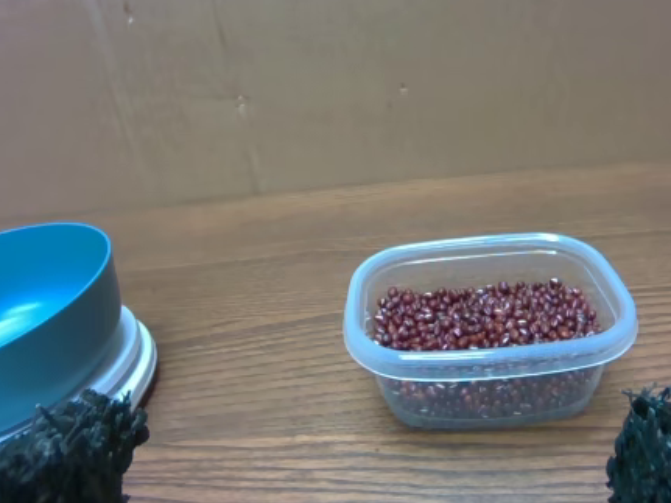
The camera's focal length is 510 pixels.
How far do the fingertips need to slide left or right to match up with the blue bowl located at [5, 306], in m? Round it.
Roughly 0.28 metres left.
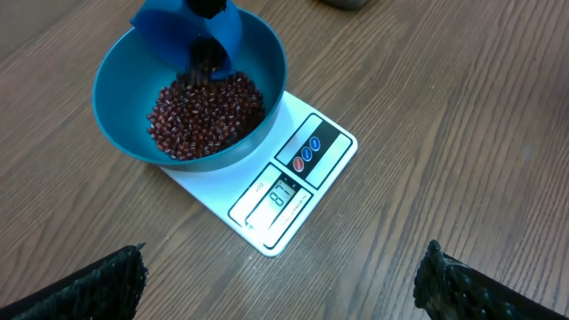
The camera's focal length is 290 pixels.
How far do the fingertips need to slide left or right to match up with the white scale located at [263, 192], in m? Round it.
Roughly 0.02 metres left.
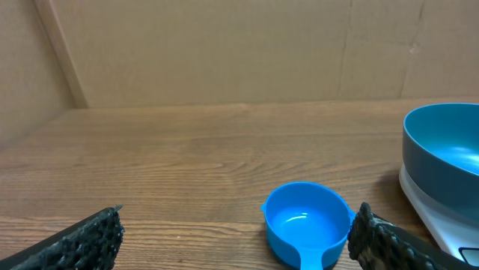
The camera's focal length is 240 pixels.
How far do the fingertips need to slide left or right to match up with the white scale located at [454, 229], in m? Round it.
Roughly 0.22 metres right.
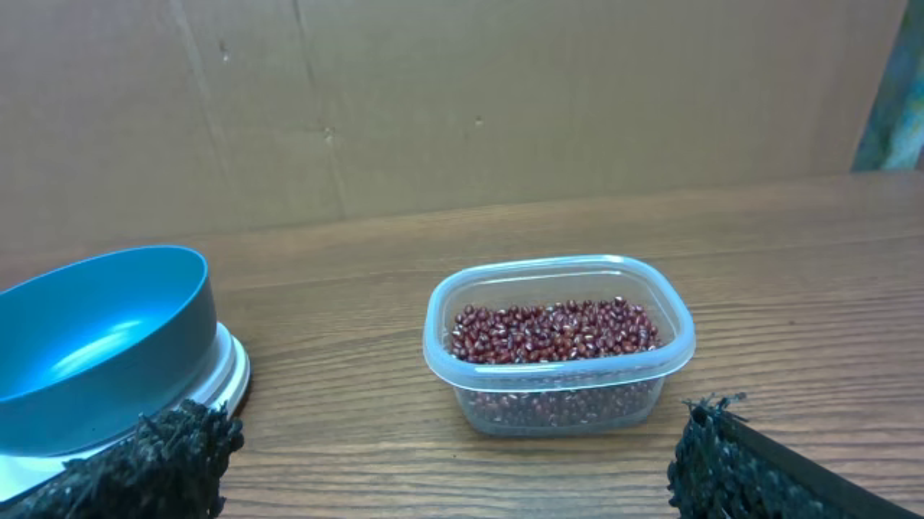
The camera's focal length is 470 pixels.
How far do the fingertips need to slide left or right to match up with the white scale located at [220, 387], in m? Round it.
Roughly 0.17 metres left.
